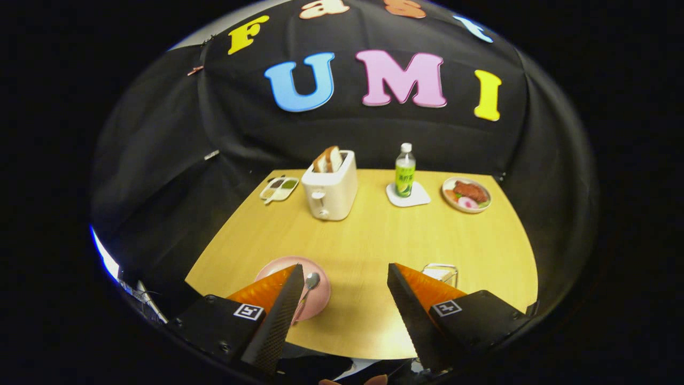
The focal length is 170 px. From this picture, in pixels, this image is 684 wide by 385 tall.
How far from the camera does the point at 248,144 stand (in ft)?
2.613

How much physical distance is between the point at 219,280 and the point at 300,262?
0.295 meters

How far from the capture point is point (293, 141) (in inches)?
29.63

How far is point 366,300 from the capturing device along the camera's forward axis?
0.319m

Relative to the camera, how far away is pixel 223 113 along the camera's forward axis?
0.650 metres

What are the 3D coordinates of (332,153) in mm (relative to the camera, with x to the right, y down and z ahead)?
(-41, -160, 516)

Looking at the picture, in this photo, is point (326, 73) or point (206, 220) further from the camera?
point (206, 220)

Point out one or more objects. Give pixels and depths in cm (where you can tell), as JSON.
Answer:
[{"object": "pink plate", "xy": [321, 297], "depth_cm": 33.0}, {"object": "wire cutlery holder", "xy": [443, 270]}]

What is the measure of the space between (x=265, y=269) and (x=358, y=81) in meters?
0.774

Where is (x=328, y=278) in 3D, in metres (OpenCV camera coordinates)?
(-0.041, 0.217, 0.382)

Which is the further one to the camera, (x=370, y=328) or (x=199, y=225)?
(x=199, y=225)

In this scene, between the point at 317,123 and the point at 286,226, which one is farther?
the point at 317,123

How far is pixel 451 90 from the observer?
17.84 inches

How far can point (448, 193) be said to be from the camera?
539 millimetres

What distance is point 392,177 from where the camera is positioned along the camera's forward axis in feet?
2.383

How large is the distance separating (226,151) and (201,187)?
0.279 metres

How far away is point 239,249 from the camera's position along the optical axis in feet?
1.605

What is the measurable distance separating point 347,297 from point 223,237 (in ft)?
1.754
